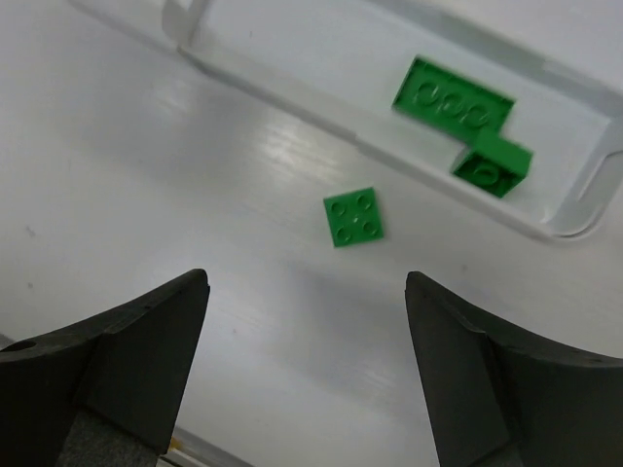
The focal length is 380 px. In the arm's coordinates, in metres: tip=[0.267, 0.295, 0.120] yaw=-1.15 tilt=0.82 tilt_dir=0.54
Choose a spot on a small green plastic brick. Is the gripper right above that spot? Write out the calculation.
Small green plastic brick: at (353, 216)
Spot straight below the gripper: (332, 250)
Gap right in the image ≈ 0.014 m
Gap up in the image ≈ 0.022 m
Image right, in the arm's axes = (cos(yaw), sin(yaw)) = (cos(-1.15), sin(-1.15)) = (0.408, -0.913)
Image up, in the arm's axes = (-sin(yaw), cos(yaw)) = (0.913, 0.408)
Move = gap right × image right + gap up × image up = 0.014 × (0.408, -0.913) + 0.022 × (0.913, 0.408) = (0.026, -0.004) m
New position = tip + move = (0.267, 0.295) + (0.026, -0.004) = (0.293, 0.291) m
Distance to move = √(0.026² + (-0.004)²) = 0.026 m
Lined up (within 0.02 m)? 0.026 ≥ 0.02, so no
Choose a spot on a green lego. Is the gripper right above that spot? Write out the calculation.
Green lego: at (496, 164)
Spot straight below the gripper: (332, 250)
Gap right in the image ≈ 0.092 m
Gap up in the image ≈ 0.051 m
Image right, in the arm's axes = (cos(yaw), sin(yaw)) = (cos(-1.15), sin(-1.15)) = (0.408, -0.913)
Image up, in the arm's axes = (-sin(yaw), cos(yaw)) = (0.913, 0.408)
Move = gap right × image right + gap up × image up = 0.092 × (0.408, -0.913) + 0.051 × (0.913, 0.408) = (0.084, -0.063) m
New position = tip + move = (0.267, 0.295) + (0.084, -0.063) = (0.351, 0.232) m
Distance to move = √(0.084² + (-0.063)²) = 0.105 m
Lined up (within 0.02 m)? 0.105 ≥ 0.02, so no
